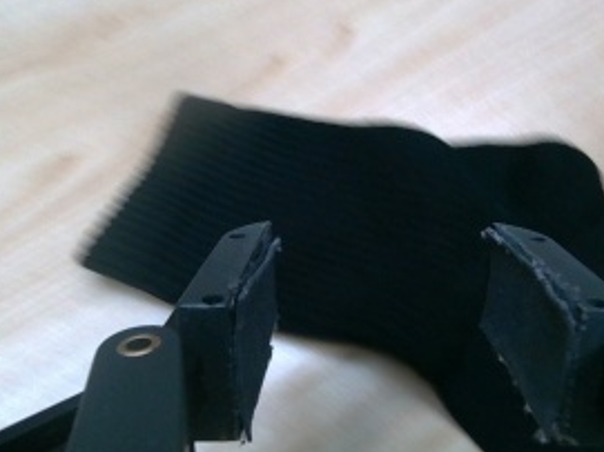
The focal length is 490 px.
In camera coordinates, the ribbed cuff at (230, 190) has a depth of 15.5 cm.
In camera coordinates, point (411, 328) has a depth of 11.9 cm.
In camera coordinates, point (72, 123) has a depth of 17.9 cm.
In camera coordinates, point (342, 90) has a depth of 18.2 cm.
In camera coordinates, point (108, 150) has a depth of 17.1 cm.
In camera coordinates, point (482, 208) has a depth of 14.1 cm.
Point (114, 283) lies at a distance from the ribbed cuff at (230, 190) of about 4.4 cm.
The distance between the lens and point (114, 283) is 14.4 cm.
